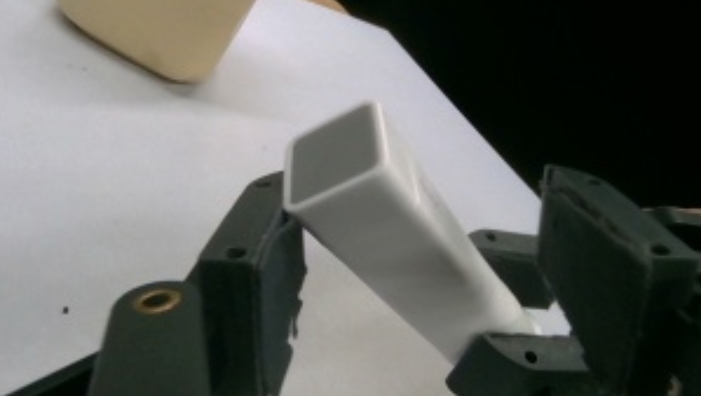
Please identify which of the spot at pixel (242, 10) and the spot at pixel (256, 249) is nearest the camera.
The spot at pixel (256, 249) is nearer.
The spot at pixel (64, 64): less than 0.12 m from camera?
No
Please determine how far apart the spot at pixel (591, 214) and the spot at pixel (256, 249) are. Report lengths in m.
Straight line: 0.054 m.
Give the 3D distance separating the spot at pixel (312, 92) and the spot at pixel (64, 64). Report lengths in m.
Around 0.177 m.
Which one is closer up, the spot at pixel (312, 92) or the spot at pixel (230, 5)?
The spot at pixel (230, 5), it seems.
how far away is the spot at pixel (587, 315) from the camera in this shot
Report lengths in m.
0.086 m.
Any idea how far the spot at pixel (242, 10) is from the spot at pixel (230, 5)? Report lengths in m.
The distance is about 0.007 m.
